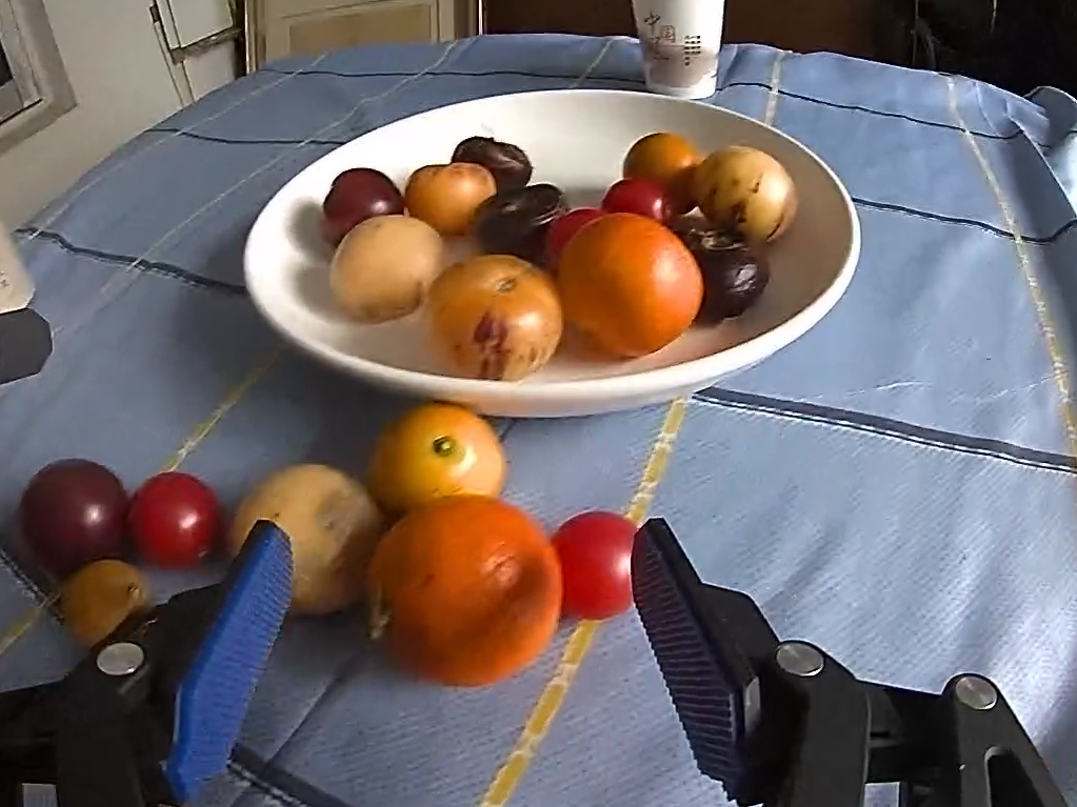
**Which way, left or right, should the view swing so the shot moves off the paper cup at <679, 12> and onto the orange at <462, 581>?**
left

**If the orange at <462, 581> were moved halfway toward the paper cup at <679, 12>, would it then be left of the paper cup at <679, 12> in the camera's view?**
yes

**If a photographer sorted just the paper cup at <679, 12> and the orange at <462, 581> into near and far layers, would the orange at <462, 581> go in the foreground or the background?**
the foreground

